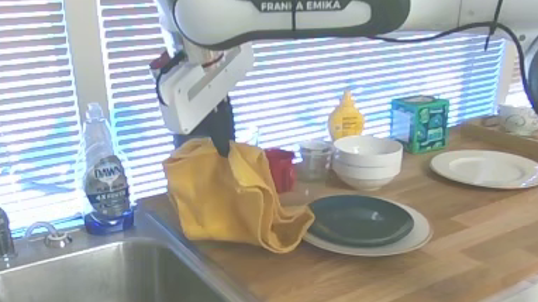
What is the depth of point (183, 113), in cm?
75.8
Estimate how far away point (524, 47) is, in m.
0.564
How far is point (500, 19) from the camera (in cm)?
54.4
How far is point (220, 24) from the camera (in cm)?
59.6
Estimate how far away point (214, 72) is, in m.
0.798
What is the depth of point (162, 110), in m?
0.763
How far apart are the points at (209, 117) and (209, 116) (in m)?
0.003
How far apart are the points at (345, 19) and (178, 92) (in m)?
0.257
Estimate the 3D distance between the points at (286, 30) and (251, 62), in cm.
28.1
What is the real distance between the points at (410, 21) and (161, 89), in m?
0.320
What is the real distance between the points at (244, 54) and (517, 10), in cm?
40.4
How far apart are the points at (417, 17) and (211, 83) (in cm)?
31.5
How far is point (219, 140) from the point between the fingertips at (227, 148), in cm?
2.8
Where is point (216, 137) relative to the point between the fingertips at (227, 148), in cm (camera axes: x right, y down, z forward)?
-1.8, -1.4, -2.5
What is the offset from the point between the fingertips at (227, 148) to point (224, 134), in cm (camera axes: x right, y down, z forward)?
-0.5, -1.7, -3.6
